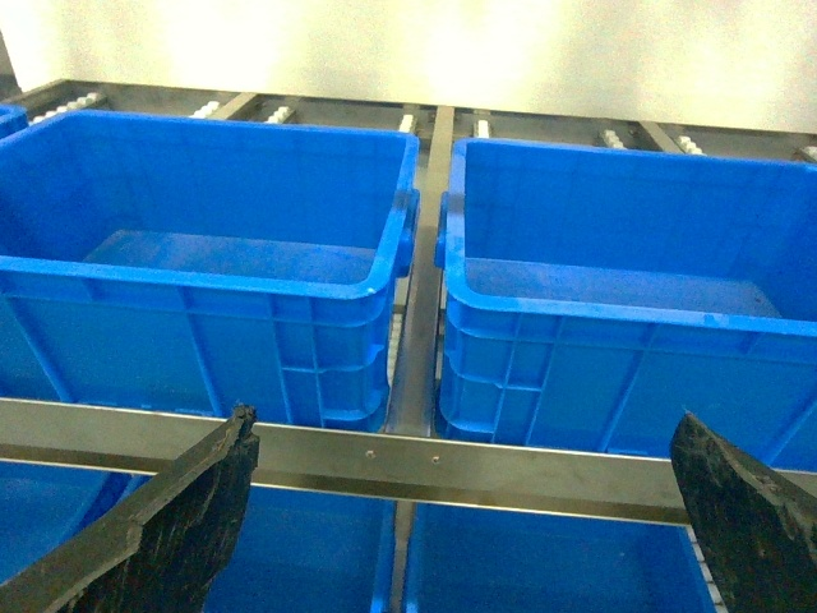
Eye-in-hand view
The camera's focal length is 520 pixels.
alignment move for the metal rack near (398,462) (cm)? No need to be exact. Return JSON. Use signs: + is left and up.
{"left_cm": 3, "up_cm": -26}
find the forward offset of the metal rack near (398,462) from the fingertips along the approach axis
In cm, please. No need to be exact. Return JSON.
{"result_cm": 25}
